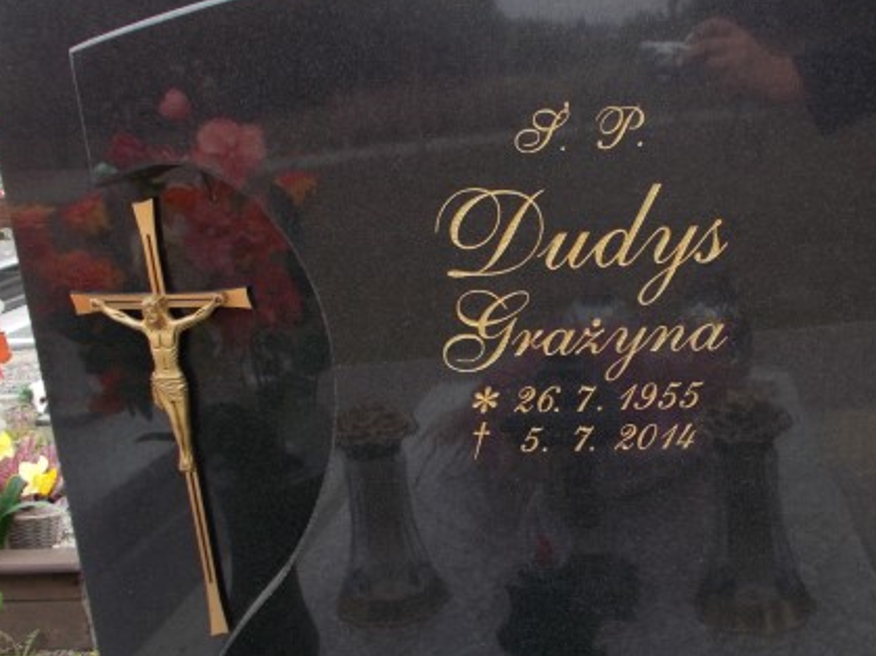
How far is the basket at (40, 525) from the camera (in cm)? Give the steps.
Edges: (8, 525), (66, 525)
True size ≈ 14.0 cm
Apparent size = 66 − 8 = 58 px
Focal length ≈ 1010 px
Distance from the camera = focal length × true size / apparent size = 1010 × 14.0 / 58 = 243.8 cm
